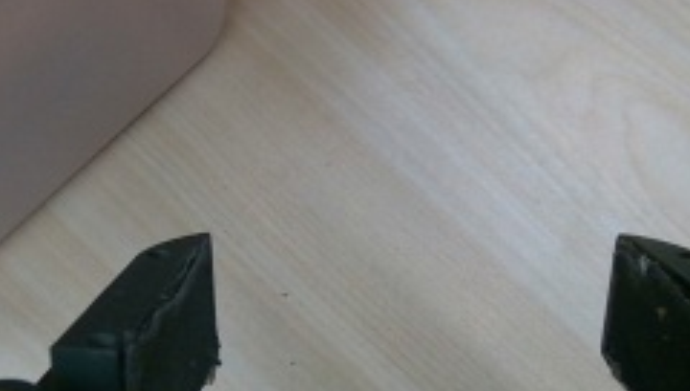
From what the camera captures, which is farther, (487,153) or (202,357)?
(487,153)

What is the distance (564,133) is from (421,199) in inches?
2.01

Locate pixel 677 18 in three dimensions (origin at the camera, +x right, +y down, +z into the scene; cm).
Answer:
(11.0, -5.8, 20.8)

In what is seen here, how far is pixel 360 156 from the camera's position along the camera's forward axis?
0.19m

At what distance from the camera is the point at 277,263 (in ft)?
0.61

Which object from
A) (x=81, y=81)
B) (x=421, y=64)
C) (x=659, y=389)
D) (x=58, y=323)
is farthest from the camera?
(x=421, y=64)

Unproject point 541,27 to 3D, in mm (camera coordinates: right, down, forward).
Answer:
(64, -54, 205)

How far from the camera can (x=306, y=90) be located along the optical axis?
0.647 feet

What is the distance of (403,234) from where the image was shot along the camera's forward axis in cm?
18.9

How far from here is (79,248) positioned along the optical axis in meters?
0.18

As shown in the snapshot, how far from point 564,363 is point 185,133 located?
134 mm

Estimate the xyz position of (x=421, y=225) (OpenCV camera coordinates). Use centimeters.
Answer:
(2.3, 0.9, 18.9)

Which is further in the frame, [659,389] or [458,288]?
[458,288]

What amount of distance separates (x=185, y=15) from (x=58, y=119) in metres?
0.04

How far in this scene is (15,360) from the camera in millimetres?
176

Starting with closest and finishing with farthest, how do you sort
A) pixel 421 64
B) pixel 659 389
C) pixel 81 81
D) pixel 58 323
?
pixel 659 389, pixel 81 81, pixel 58 323, pixel 421 64

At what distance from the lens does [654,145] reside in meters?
0.20

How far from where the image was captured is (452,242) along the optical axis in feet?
0.62

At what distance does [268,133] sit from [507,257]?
0.08m

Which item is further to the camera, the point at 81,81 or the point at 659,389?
the point at 81,81

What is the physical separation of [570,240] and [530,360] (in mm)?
39

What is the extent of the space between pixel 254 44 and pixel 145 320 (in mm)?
141

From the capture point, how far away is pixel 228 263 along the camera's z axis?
7.28 inches
